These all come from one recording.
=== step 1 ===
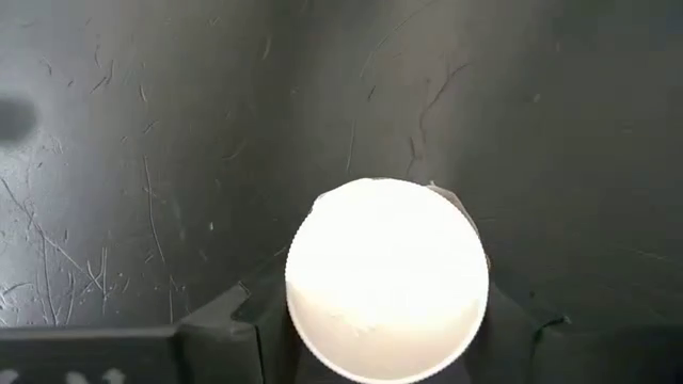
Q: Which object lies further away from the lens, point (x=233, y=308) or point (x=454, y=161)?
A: Point (x=454, y=161)
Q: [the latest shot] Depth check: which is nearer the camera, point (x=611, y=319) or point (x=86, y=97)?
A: Point (x=611, y=319)
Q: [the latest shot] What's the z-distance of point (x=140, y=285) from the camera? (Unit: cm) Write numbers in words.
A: Fifteen centimetres
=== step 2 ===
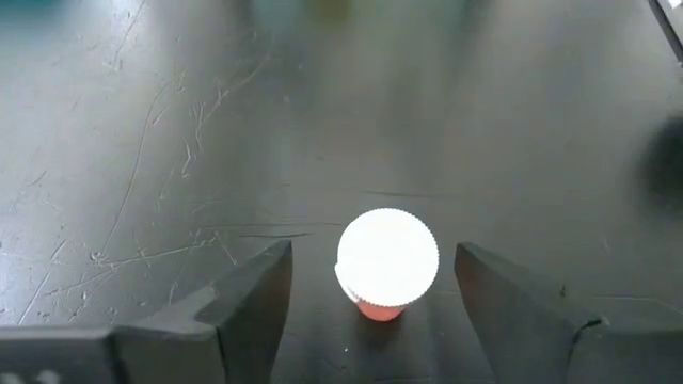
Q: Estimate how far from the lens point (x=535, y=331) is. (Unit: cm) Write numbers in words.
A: Seven centimetres
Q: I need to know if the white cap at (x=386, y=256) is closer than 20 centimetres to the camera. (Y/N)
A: Y
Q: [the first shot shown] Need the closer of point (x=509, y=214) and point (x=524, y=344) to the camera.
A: Point (x=524, y=344)
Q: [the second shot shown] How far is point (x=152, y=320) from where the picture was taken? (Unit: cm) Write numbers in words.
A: Six centimetres
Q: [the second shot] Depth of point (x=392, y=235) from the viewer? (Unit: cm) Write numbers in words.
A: Ten centimetres
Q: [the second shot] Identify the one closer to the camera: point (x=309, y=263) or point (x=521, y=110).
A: Point (x=309, y=263)
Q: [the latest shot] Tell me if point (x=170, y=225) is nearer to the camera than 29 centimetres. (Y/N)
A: Y
